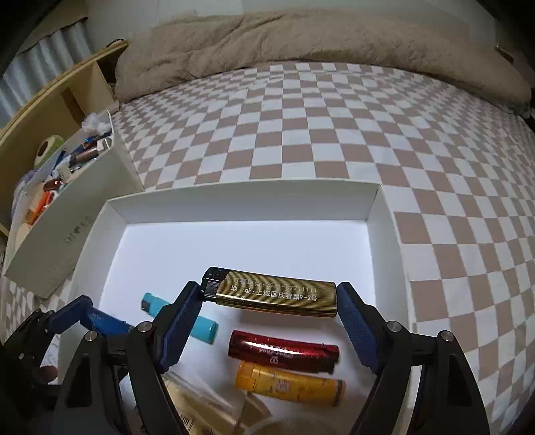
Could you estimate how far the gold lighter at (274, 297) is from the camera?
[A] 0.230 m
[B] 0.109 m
B
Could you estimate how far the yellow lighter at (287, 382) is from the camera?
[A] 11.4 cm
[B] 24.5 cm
A
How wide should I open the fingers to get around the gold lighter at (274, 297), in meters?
0.021 m.
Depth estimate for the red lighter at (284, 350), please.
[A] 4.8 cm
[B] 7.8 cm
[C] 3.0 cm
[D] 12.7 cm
D
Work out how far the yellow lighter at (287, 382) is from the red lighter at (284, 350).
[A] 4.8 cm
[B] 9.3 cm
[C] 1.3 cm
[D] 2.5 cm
D
